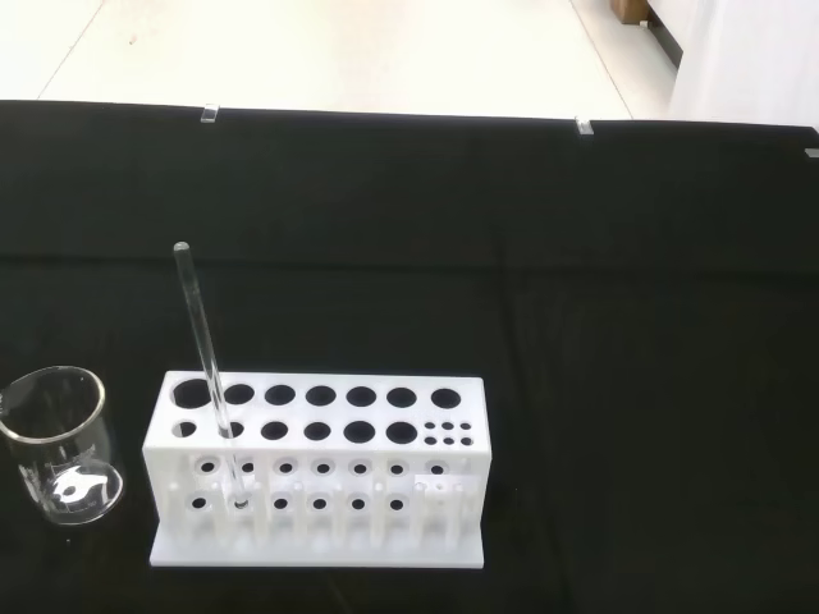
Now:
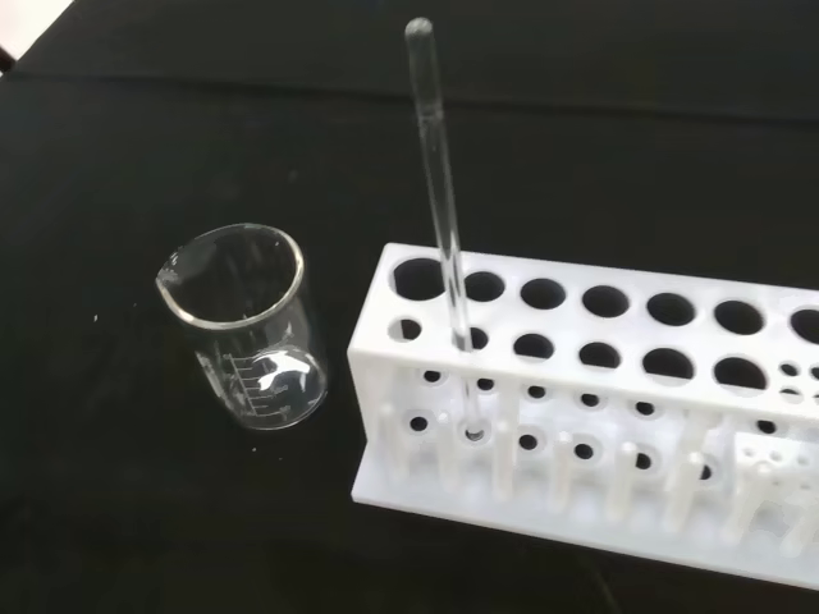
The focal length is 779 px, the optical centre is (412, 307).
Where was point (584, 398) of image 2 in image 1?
[319, 468]
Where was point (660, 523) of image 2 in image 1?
[371, 542]
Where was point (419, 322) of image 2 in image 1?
[194, 423]
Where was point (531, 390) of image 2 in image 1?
[282, 468]
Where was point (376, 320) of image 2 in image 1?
[162, 424]
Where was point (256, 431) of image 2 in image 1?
[68, 526]
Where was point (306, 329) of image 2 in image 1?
[108, 443]
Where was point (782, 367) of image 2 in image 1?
[426, 424]
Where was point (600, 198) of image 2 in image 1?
[325, 328]
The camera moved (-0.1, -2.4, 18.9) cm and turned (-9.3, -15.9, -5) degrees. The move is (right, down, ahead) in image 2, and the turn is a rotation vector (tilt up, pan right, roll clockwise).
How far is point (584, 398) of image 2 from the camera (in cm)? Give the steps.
Same point in image 1: (319, 468)
Lens distortion: small
Corrected for the turn = (319, 468) rotated by (9.3, 15.9, 5) degrees = (529, 340)
Parallax in y = 340 - 398 = -58 px
Pixels from centre = 340 - 307 = 33 px
Depth = (focal length * move down - pixels from centre * move ahead) / parallax = (779 * (-2.4) - 33 * 18.9) / (-58) = (-1869.6 - 623.7) / (-58) = -2493.3 / (-58) = 43.0 cm
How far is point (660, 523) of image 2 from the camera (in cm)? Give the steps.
Same point in image 1: (371, 542)
Lens distortion: small
Corrected for the turn = (371, 542) rotated by (9.3, 15.9, 5) degrees = (573, 417)
Parallax in y = 417 - 523 = -106 px
Pixels from centre = 417 - 307 = 110 px
Depth = (focal length * move down - pixels from centre * move ahead) / parallax = (779 * (-2.4) - 110 * 18.9) / (-106) = (-1869.6 - 2079) / (-106) = -3948.6 / (-106) = 37.3 cm
